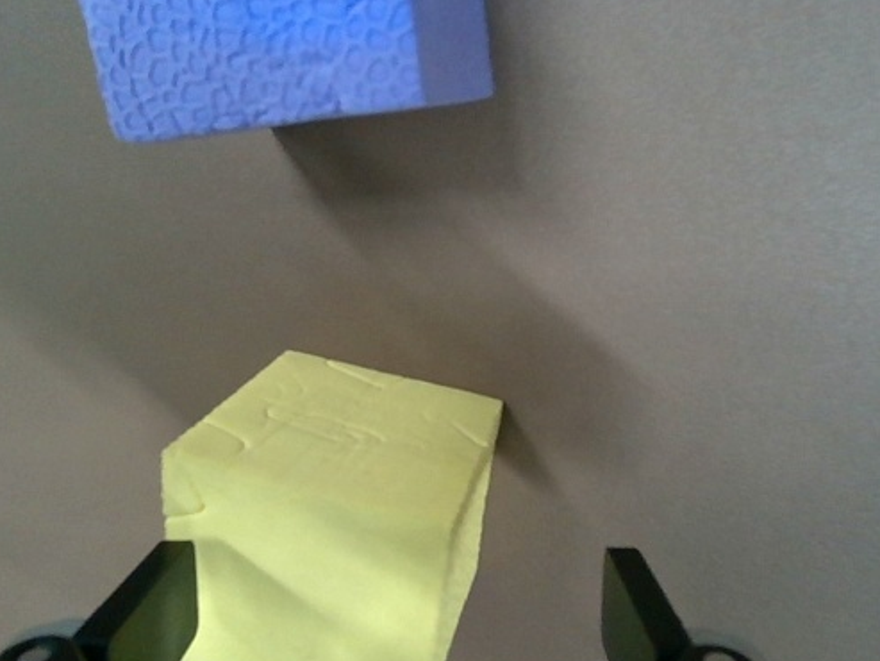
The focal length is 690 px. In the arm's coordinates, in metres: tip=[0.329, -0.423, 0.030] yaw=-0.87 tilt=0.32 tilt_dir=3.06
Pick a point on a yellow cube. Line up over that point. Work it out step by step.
Yellow cube: pixel (336, 547)
Spot straight below the gripper: (401, 582)
Error right in the picture ≈ -0.006 m
Error up in the picture ≈ 0.024 m
Picture right, in the arm's axes = (cos(yaw), sin(yaw)) = (cos(-0.87), sin(-0.87)) = (0.645, -0.764)
Picture up, in the arm's axes = (-sin(yaw), cos(yaw)) = (0.764, 0.645)
Move = error right × picture right + error up × picture up = -0.006 × (0.645, -0.764) + 0.024 × (0.764, 0.645) = (0.014, 0.020) m
New position = tip + move = (0.329, -0.423) + (0.014, 0.020) = (0.343, -0.403) m
Length of the move = √(0.014² + 0.020²) = 0.024 m
Lined up before the move (within 0.02 m)? 0.024 ≥ 0.02, so no
